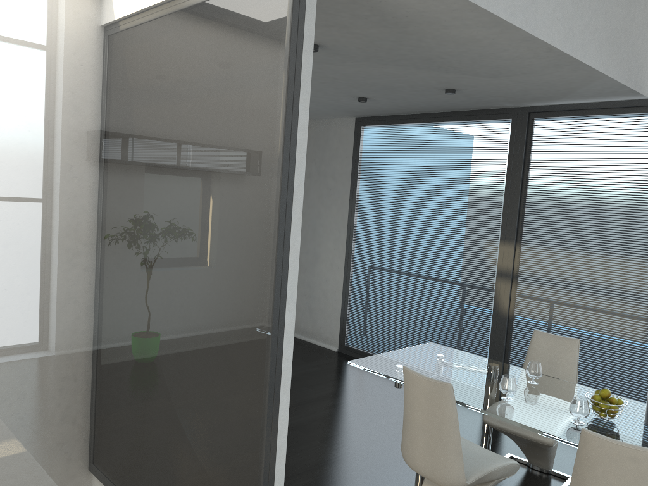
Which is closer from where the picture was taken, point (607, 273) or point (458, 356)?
point (458, 356)

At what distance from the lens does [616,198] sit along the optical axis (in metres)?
4.39

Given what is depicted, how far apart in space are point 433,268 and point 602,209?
66.2 inches

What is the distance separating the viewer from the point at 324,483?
11.7ft

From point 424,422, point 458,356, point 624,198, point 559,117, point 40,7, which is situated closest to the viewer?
point 40,7

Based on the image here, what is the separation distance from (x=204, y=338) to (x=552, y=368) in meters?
2.85

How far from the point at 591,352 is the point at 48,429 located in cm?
417

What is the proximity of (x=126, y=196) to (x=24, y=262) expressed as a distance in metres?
0.32

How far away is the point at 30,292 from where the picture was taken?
1471 mm

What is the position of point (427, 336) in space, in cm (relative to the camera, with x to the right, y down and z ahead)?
(104, 95, 565)

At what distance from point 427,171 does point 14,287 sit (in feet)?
15.3

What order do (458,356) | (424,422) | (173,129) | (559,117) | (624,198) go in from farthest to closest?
(559,117)
(624,198)
(458,356)
(424,422)
(173,129)

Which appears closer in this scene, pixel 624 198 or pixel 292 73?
pixel 292 73

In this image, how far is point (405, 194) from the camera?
5843 millimetres

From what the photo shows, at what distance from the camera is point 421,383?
9.20 feet

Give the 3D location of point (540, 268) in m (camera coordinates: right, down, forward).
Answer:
(1.85, 0.22, 4.81)

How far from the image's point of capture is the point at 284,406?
7.05ft

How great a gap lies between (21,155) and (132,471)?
100cm

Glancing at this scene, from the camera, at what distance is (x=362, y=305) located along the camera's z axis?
248 inches

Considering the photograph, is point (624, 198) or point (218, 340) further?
point (624, 198)

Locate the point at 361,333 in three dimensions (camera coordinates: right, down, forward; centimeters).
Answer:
(42, 102, 631)

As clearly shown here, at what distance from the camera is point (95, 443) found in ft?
5.39

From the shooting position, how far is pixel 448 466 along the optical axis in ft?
9.06
